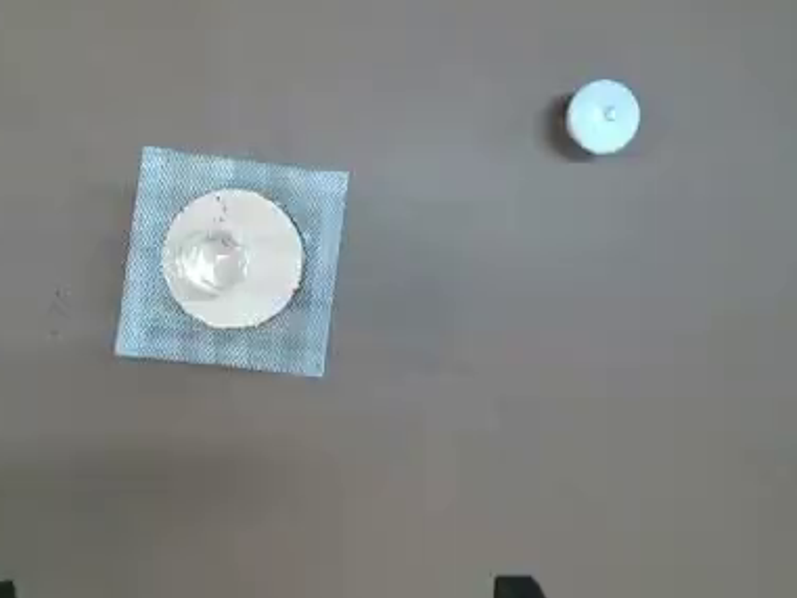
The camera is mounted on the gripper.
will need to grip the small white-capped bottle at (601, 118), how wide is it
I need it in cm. Around 5.2 cm.
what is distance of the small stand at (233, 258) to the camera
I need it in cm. Around 48.0 cm.
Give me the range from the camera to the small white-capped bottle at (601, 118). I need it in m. Around 0.577 m.
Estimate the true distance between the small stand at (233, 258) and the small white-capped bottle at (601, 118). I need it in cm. Around 29.2 cm.
